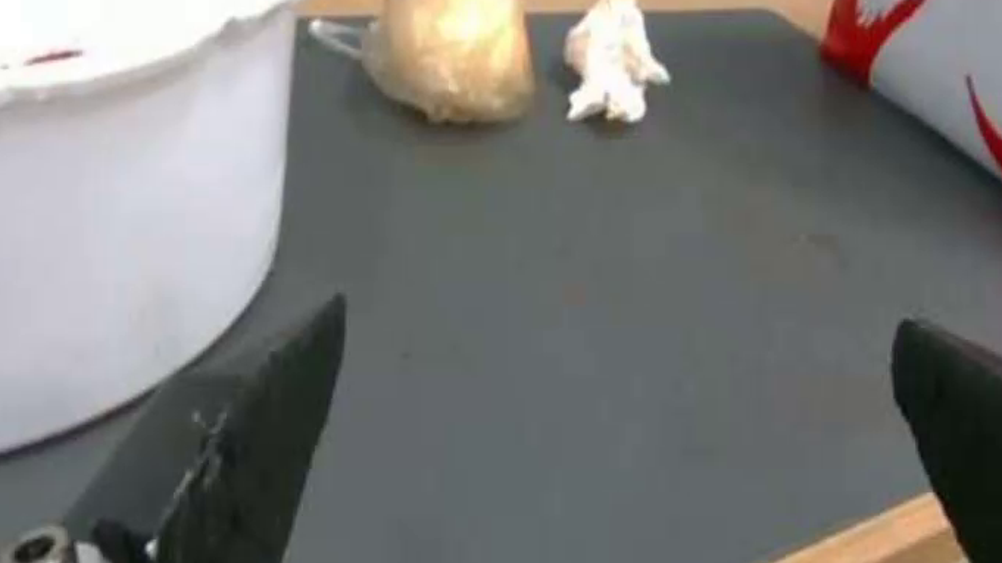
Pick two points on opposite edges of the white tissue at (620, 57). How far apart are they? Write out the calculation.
Physical size: about 5.3 cm
Opposite edges: (565, 59), (653, 57)
Size in the image = sqrt((653 - 565)^2 + (59 - 57)^2) = 88 px
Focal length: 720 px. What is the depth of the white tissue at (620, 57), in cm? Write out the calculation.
Depth = focal length * physical size / size in the image = 720 * 5.3 / 88 = 43.4 cm
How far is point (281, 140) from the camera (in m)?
0.260
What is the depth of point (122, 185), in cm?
18.6
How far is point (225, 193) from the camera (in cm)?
22.3
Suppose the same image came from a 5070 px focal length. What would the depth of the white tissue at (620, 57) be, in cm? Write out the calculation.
Depth = focal length * physical size / size in the image = 5070 * 5.3 / 88 = 305.4 cm
